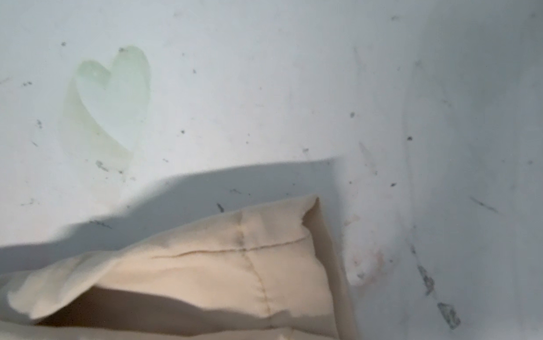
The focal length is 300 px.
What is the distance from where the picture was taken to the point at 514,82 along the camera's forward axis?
72 millimetres

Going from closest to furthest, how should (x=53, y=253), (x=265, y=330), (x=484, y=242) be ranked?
(x=484, y=242), (x=265, y=330), (x=53, y=253)

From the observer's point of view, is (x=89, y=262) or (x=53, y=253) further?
(x=53, y=253)

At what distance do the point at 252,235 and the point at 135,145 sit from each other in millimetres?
56

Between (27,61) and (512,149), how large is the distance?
171mm

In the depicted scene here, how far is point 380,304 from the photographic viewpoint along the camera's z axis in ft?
0.29

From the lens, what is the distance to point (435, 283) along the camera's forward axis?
0.266 ft

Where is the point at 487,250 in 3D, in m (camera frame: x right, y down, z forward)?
(0.063, 0.022, 0.075)

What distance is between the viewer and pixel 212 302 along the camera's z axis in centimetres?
10.4

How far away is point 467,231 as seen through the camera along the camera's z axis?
7.7cm

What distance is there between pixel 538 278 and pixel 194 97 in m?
0.12

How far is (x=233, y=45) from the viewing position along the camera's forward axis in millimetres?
103

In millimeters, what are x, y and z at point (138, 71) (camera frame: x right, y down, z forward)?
(-44, -31, 117)

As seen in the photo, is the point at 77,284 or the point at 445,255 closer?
the point at 445,255

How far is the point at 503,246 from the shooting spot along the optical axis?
0.07m

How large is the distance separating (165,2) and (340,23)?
5.9cm

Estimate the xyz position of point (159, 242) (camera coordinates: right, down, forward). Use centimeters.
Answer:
(-3.6, 2.4, 10.6)

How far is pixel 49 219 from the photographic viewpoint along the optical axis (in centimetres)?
14.0

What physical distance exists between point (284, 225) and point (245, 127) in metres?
0.03

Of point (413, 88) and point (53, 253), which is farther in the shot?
point (53, 253)

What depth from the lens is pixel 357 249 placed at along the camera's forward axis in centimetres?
9.0

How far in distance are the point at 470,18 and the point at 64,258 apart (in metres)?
0.17

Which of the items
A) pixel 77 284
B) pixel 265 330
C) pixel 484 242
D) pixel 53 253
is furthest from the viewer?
pixel 53 253
